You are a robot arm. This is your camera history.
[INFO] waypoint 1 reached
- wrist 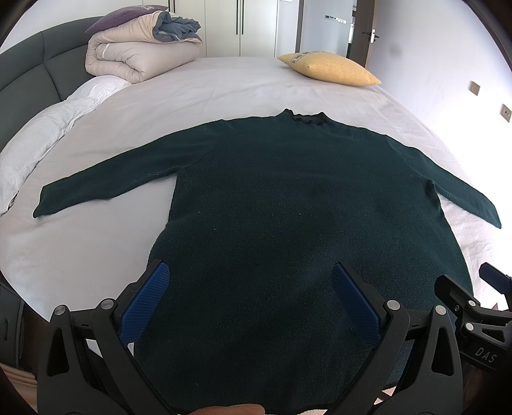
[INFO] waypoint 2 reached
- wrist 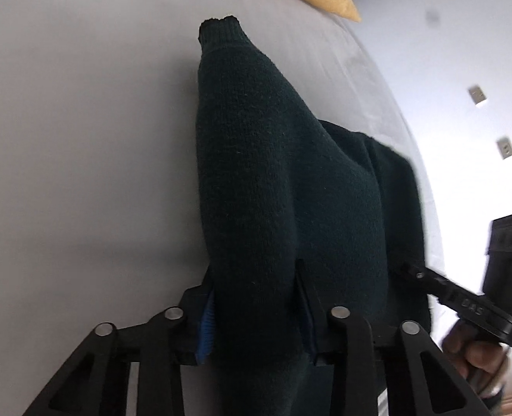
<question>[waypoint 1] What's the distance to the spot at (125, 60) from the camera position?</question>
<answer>That's 80.5 centimeters.</answer>
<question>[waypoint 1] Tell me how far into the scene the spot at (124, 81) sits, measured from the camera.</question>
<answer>Close to 85.8 centimeters.</answer>
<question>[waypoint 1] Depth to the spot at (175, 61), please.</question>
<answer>Roughly 91.3 centimeters.</answer>
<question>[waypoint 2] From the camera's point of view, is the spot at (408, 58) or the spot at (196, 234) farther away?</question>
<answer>The spot at (408, 58) is the more distant one.</answer>
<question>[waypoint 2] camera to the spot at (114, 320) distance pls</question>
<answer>Somewhere near 9.6 centimeters.</answer>
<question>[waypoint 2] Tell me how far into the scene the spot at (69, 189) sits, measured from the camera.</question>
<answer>I'd estimate 9.9 centimeters.</answer>
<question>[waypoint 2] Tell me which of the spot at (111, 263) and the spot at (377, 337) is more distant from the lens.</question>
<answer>The spot at (111, 263), by depth.</answer>
